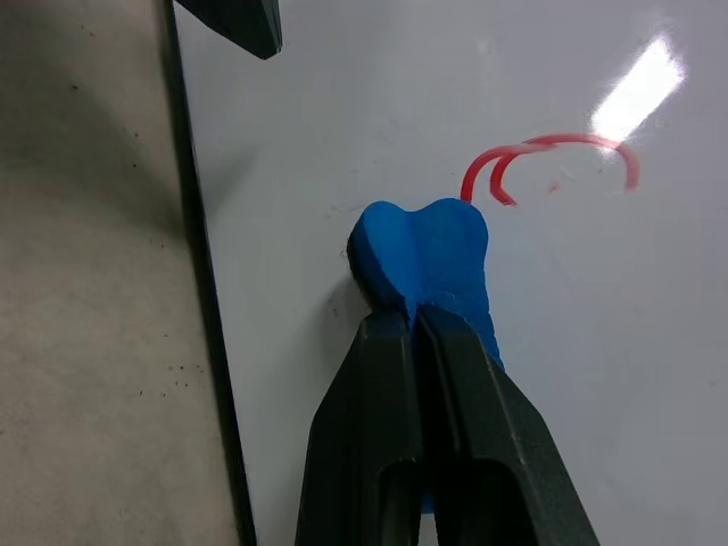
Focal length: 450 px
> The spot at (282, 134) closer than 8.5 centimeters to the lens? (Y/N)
N
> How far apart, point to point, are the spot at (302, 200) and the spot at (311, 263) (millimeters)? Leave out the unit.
21
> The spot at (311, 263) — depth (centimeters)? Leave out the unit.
13.2
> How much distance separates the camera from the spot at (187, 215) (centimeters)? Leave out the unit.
14.2
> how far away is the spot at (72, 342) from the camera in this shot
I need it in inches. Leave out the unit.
4.0
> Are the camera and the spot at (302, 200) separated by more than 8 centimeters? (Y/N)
Y
